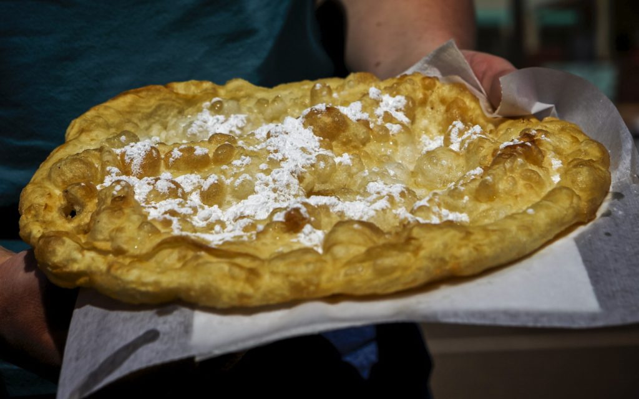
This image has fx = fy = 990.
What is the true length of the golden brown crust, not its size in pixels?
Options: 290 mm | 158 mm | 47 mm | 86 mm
290 mm
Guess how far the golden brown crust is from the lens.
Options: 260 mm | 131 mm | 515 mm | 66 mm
515 mm
